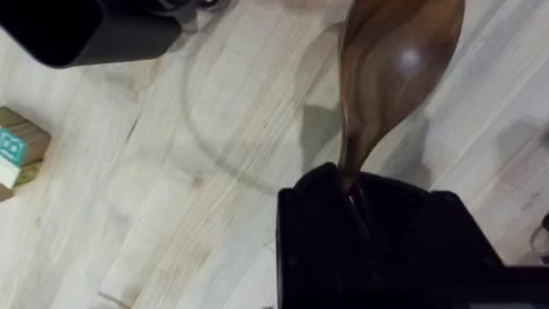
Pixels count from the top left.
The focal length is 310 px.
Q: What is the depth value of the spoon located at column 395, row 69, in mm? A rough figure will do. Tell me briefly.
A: It's roughly 178mm from the lens.
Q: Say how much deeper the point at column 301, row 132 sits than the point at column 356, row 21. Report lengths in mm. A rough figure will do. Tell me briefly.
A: Looks like 118mm.
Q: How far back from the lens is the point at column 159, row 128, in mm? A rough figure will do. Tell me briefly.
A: Estimated at 316mm.
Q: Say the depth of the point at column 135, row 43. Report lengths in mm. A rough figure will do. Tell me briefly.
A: It's 206mm away.
